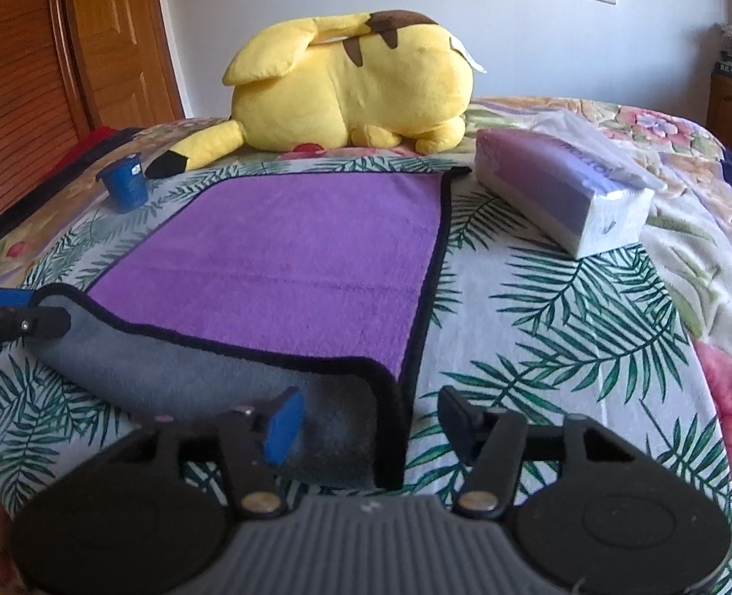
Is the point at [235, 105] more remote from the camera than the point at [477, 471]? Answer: Yes.
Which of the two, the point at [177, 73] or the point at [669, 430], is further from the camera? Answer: The point at [177, 73].
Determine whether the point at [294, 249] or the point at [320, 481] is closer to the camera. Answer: The point at [320, 481].
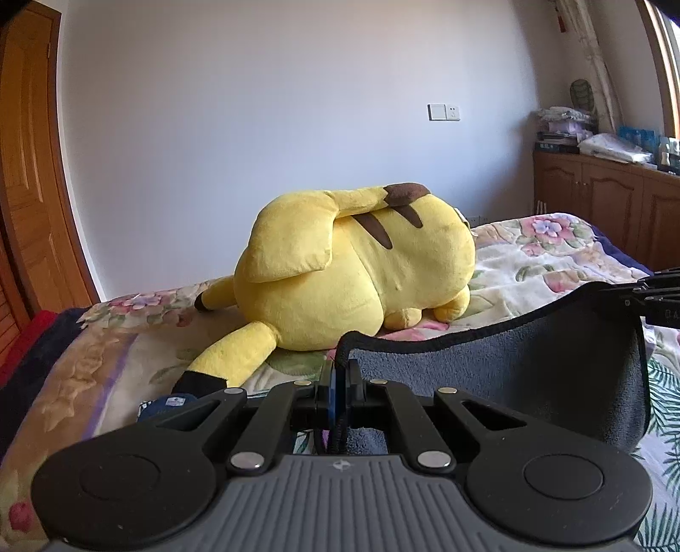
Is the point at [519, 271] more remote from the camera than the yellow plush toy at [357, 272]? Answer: Yes.
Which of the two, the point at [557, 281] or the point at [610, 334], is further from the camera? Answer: The point at [557, 281].
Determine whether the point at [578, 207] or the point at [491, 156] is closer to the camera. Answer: The point at [578, 207].
